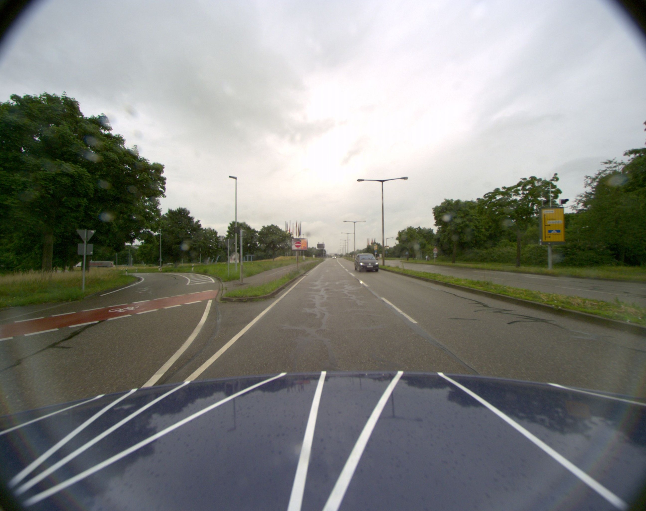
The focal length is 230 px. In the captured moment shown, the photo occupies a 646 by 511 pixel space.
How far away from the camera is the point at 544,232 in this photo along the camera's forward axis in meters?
19.3

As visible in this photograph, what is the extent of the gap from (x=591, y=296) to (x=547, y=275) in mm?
12553

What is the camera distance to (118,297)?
38.5 feet

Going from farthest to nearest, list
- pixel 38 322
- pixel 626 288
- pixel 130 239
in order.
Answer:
pixel 130 239 → pixel 626 288 → pixel 38 322

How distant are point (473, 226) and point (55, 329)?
3780 cm

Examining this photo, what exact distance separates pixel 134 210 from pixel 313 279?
13273mm

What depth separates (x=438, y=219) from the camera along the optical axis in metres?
34.8

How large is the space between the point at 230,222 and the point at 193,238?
20.0 m

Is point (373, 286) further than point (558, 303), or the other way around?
point (373, 286)

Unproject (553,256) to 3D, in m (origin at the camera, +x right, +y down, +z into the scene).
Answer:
(25.84, -0.22, 25.52)

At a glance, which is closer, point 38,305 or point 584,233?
point 38,305

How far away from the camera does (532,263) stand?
27.5 meters

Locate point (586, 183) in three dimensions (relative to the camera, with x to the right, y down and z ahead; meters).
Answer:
(26.89, -7.58, 23.22)

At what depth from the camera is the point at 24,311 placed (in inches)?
342

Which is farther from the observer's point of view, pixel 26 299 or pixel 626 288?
pixel 626 288

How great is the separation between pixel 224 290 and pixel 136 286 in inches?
394

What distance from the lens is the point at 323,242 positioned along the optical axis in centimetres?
7936

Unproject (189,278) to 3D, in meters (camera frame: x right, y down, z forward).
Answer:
(-13.84, 2.05, 23.23)

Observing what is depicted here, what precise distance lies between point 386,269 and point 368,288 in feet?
37.5

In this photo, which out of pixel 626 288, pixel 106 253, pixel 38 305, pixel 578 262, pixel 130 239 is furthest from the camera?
pixel 106 253

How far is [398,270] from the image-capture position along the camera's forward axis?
63.0 ft

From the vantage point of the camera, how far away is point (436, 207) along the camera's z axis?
119 feet

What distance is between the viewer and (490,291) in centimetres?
796
